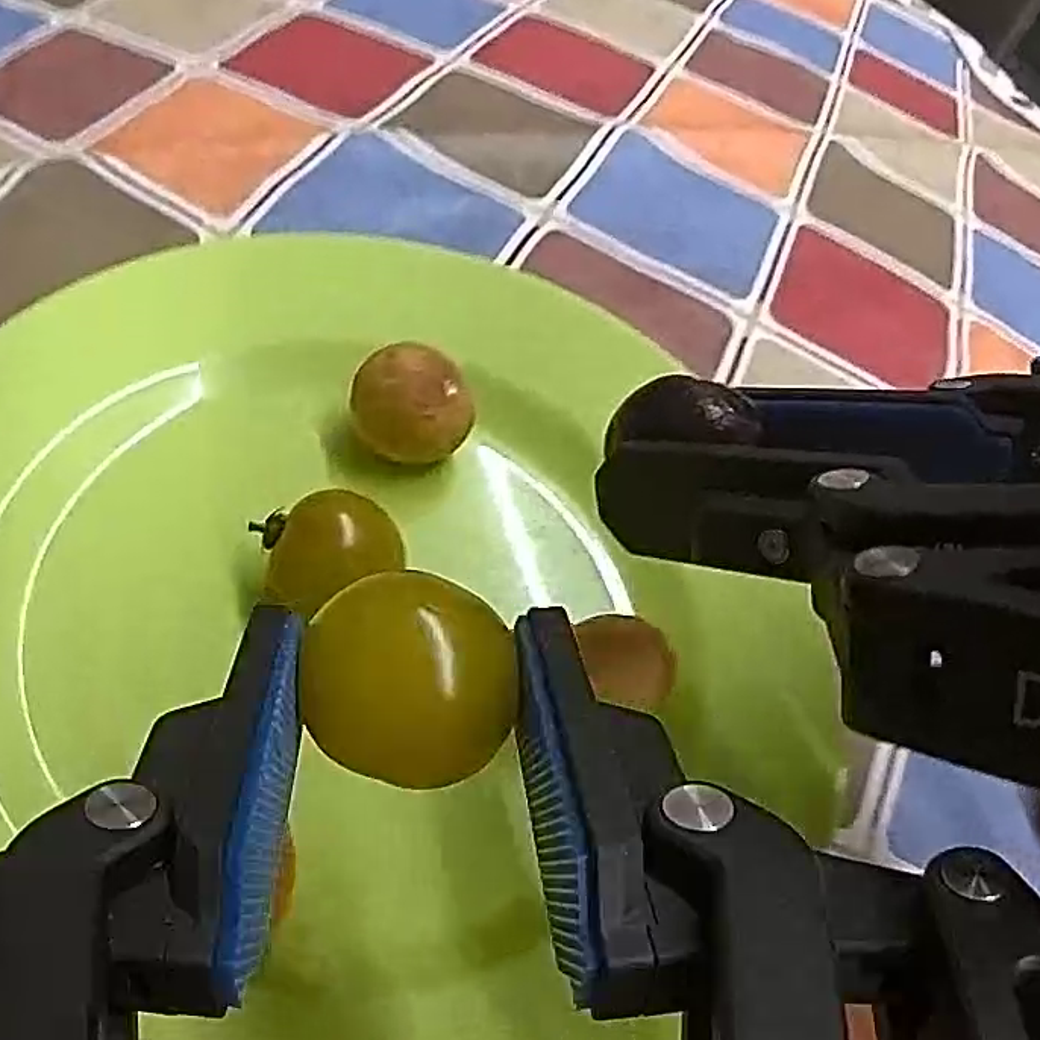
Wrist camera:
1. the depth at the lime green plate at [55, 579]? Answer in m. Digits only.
0.190
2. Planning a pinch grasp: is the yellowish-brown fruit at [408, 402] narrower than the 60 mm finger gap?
yep
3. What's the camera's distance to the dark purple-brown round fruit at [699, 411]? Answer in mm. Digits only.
146
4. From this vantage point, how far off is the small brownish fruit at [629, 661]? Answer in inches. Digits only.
6.8
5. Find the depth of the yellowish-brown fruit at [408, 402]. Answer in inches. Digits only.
8.3
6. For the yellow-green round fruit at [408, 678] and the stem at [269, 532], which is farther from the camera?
stem
